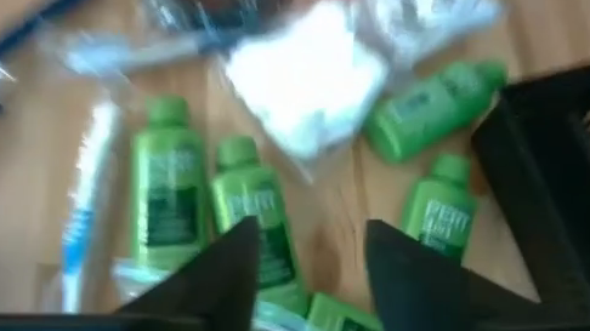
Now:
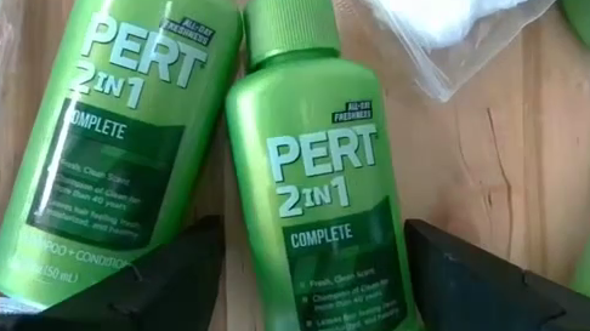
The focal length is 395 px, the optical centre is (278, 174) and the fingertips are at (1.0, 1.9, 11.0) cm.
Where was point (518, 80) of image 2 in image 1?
[351, 175]
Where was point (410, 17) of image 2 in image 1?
[292, 146]
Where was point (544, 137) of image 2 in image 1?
[368, 202]
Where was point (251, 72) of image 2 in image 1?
[219, 168]
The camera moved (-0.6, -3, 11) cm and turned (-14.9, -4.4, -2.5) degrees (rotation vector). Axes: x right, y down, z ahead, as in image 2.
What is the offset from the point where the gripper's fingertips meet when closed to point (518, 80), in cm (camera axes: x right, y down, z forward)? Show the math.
In image 1: (351, 175)
Lens distortion: small
With the camera's turn undone = (351, 175) rotated by (14.9, 4.4, 2.5) degrees = (388, 73)
Shift in x = 388 - 518 = -130 px
Pixels from centre = 388 - 278 = 110 px
Depth = (focal length · move right - pixels from centre · move ahead) / shift = (395 · (-0.6) - 110 · 11) / (-130) = (-237 - 1210) / (-130) = -1447 / (-130) = 11.1 cm
Right of the camera = (x - centre x) · depth / focal length = (518 - 278) · 11.1 / 395 = 6.7 cm
Down from the camera = (y - centre y) · depth / focal length = (80 - 174) · 11.1 / 395 = -2.6 cm
Offset = (right, down, depth) - fingertips = (6.7, -2.6, 11.1) - (1.0, 1.9, 11.0) = (5.7, -4.5, 0.1) cm
Between the fingers? no
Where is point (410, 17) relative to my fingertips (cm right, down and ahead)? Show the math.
In image 1: (292, 146)
Lens distortion: small
With the camera's turn undone = (292, 146) rotated by (14.9, 4.4, 2.5) degrees = (328, 39)
Shift in x = 328 - 410 = -82 px
Pixels from centre = 328 - 278 = 50 px
Depth = (focal length · move right - pixels from centre · move ahead) / shift = (395 · (-0.6) - 50 · 11) / (-82) = (-237 - 550) / (-82) = -787 / (-82) = 9.6 cm
Right of the camera = (x - centre x) · depth / focal length = (410 - 278) · 9.6 / 395 = 3.2 cm
Down from the camera = (y - centre y) · depth / focal length = (17 - 174) · 9.6 / 395 = -3.8 cm
Offset = (right, down, depth) - fingertips = (3.2, -3.8, 9.6) - (1.0, 1.9, 11.0) = (2.2, -5.7, -1.4) cm
Between the fingers? no
